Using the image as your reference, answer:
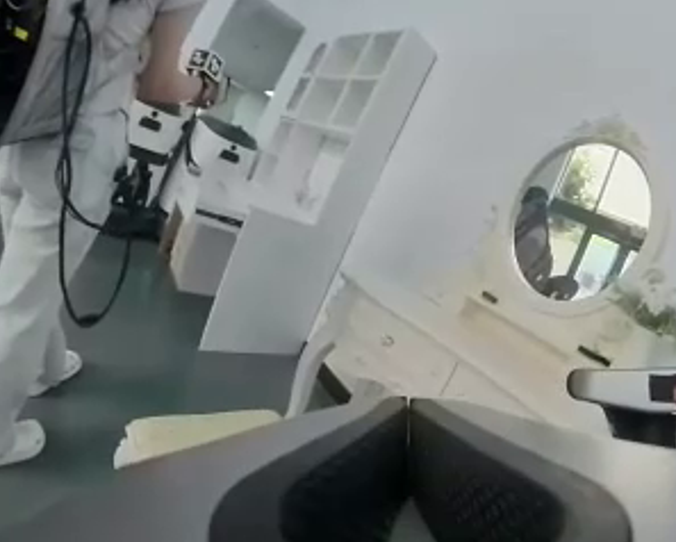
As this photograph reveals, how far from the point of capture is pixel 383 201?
1.73m

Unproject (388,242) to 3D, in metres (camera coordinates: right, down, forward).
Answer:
(0.241, -0.137, 1.656)

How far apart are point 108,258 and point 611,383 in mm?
2542

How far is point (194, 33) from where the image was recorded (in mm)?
2684

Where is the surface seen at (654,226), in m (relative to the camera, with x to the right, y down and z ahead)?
(0.941, -0.113, 0.759)

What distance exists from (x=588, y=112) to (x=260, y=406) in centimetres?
179.1

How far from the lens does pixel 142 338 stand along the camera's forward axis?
1572mm

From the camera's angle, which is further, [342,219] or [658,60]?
[342,219]

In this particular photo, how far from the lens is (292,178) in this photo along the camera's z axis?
2.26 meters

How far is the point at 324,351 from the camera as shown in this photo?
45.19 inches

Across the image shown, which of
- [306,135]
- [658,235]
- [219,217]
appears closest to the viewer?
[658,235]

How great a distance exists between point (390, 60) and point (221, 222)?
1.13m

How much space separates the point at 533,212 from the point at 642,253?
1.319 ft

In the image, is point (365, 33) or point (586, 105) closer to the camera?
point (586, 105)

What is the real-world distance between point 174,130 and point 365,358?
2316mm

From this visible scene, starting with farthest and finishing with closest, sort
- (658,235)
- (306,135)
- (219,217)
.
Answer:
(306,135) → (219,217) → (658,235)

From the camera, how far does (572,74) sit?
3.393 ft

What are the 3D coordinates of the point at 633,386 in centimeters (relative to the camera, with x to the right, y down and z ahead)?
(20.3, 8.9, 18.5)

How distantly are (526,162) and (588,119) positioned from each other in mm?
284

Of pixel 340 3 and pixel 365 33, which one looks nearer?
pixel 365 33

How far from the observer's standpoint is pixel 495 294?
3.660 feet

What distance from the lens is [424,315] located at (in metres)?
0.96

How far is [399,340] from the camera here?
3.002 ft
